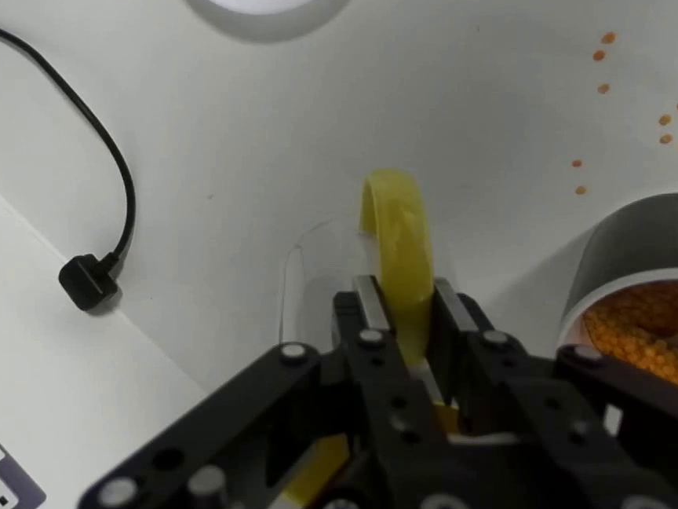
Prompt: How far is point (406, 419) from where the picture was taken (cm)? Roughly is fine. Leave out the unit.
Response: 9

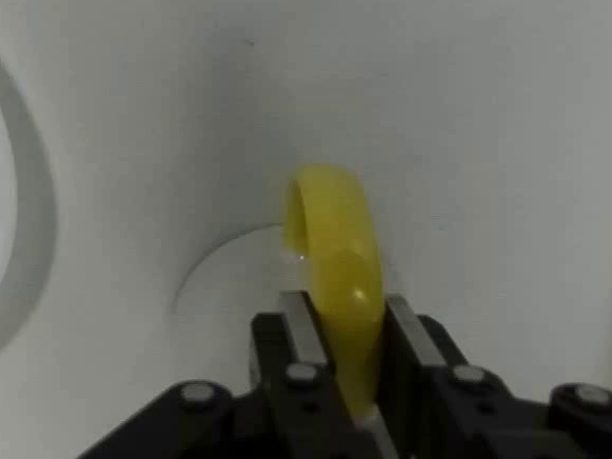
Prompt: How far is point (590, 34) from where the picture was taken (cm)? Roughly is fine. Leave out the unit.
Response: 22

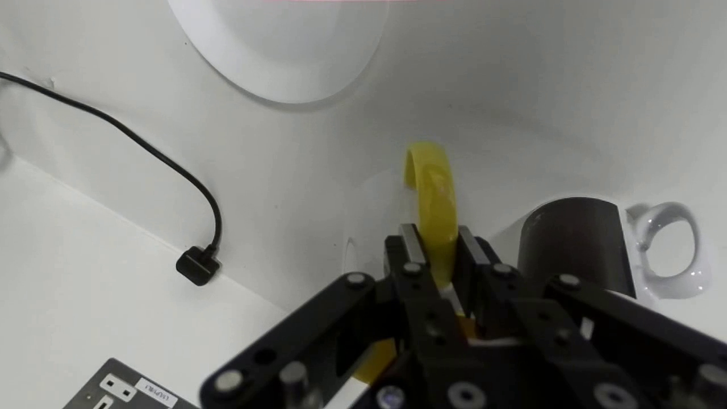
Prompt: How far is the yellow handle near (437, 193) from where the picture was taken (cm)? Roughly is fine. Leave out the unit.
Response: 16

